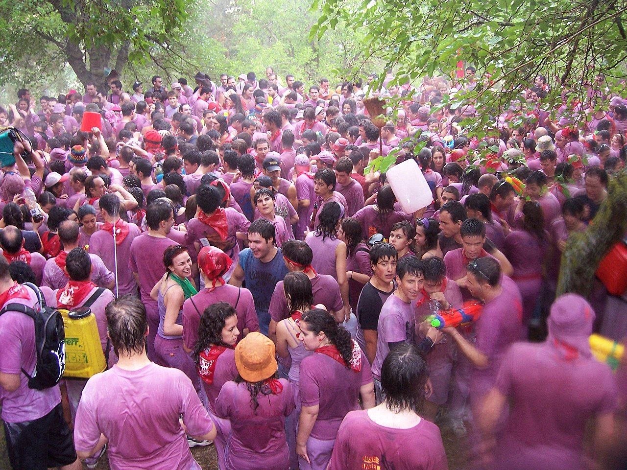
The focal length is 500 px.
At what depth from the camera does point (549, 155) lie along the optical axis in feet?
21.4

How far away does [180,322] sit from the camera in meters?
4.05

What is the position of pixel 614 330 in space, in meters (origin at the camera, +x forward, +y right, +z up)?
(2.93, 1.77, -0.56)

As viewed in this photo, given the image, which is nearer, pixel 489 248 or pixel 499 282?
pixel 499 282

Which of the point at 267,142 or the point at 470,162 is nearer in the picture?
the point at 470,162

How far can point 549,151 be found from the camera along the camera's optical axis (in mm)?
6590

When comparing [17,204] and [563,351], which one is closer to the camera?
[563,351]

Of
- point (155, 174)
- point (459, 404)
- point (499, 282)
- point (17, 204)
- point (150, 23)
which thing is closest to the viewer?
point (499, 282)

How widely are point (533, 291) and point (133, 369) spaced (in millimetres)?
3315

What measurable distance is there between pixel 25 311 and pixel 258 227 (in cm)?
175

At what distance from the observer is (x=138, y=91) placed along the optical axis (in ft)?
45.8

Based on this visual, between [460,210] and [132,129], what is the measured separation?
7394mm

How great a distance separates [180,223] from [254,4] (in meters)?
21.3

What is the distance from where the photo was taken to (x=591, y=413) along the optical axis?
2.37 meters

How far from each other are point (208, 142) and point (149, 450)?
5.54 m

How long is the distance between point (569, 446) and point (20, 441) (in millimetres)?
3444

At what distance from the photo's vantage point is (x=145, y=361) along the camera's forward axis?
2.72 metres

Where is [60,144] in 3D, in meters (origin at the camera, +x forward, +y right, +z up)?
(8.34, -4.23, 1.51)

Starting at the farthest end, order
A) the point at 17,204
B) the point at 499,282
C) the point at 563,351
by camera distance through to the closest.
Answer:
1. the point at 17,204
2. the point at 499,282
3. the point at 563,351

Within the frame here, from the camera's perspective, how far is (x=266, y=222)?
4.13 metres

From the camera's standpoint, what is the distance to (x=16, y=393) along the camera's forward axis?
11.1ft

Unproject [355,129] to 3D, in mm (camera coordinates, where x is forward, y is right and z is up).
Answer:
(9023, 767, 1920)

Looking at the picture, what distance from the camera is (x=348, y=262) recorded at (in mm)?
4750
